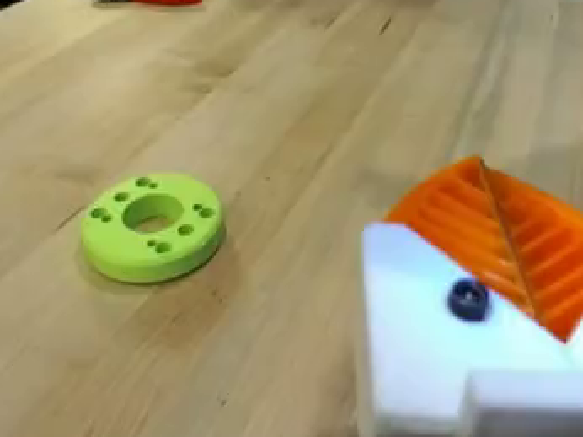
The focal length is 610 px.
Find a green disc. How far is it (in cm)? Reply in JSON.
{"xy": [155, 218], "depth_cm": 41.4}
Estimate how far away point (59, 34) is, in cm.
65.8
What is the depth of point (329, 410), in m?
0.307
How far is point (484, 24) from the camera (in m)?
0.697
